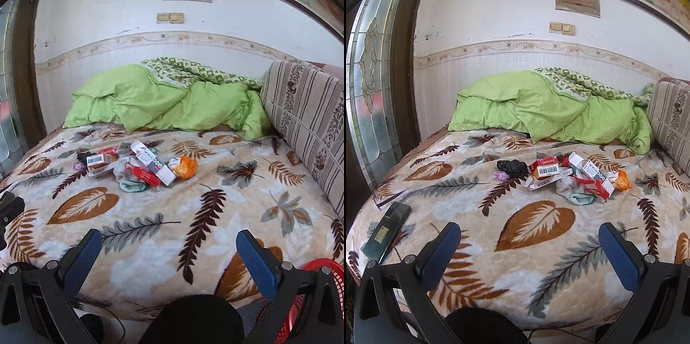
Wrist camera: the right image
The crumpled black bag @ (512,167) is approximately 5 cm in width.
From the lens, the pale sock @ (572,194) is about 37 cm away.
Weighing the orange wrapper @ (622,180) against the green duvet @ (552,111) for camera distance, the nearer is the orange wrapper.
